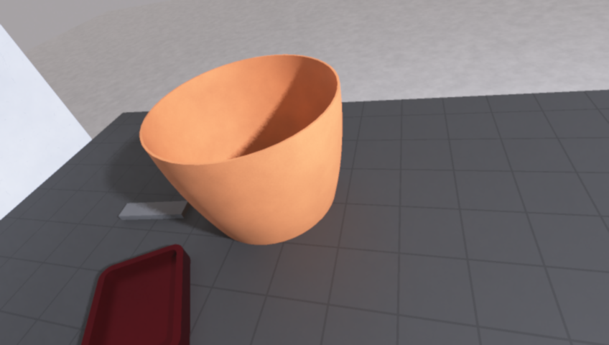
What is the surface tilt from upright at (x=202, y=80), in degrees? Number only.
2
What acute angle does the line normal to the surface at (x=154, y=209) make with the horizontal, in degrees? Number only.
90
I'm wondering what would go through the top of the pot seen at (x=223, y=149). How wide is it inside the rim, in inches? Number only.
5.6
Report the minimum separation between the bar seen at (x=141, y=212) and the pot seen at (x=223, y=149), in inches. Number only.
0.9
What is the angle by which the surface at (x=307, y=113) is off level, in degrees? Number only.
81
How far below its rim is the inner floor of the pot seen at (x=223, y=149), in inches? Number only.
3.6
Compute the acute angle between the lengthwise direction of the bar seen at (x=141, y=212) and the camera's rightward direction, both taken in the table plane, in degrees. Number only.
7
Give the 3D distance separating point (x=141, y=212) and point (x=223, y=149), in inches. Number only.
3.8
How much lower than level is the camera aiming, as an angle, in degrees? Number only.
41
